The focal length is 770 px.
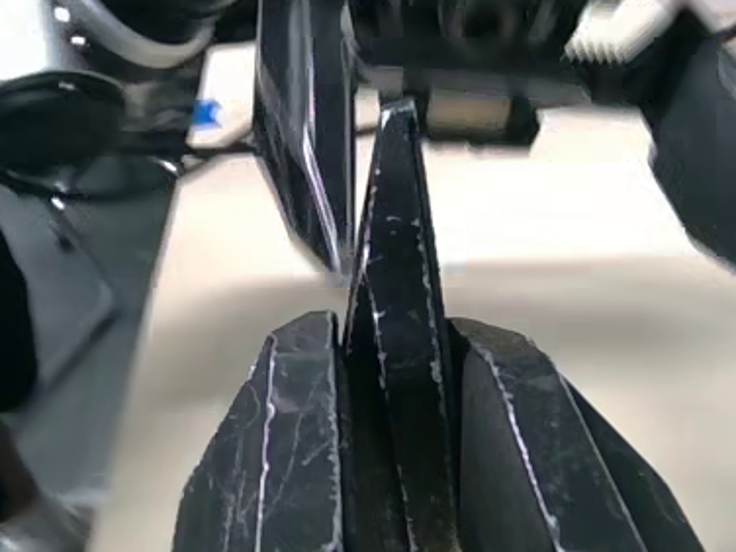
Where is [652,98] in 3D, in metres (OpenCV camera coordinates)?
(0.064, -0.040, 0.174)

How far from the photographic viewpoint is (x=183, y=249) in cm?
45.1

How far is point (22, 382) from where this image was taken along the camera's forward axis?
2.989 feet

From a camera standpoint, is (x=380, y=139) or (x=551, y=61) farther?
(x=551, y=61)

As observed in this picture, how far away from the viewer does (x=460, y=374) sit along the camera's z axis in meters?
0.086

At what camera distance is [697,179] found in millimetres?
155

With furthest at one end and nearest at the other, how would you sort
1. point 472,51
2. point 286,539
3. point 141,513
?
point 141,513
point 472,51
point 286,539

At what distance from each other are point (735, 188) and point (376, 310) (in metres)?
0.086

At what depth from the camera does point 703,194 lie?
15.2 centimetres

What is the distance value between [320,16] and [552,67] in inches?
2.12

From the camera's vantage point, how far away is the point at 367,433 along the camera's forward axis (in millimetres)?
87

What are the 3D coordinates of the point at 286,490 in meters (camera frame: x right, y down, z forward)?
(-0.007, 0.017, 0.062)

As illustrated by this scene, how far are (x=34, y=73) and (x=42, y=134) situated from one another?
0.079 ft

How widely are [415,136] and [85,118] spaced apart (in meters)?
0.227

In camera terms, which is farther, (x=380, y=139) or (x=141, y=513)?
(x=141, y=513)

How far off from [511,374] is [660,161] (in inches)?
4.60

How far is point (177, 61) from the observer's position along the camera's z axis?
31.2cm

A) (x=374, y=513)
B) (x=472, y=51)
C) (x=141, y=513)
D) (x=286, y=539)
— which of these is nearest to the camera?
(x=286, y=539)

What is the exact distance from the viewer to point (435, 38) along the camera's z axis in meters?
0.155

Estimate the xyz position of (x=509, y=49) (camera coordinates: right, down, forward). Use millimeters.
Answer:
(29, -47, 159)

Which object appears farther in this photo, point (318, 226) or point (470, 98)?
point (470, 98)

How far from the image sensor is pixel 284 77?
0.133m

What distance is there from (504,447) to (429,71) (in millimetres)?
106
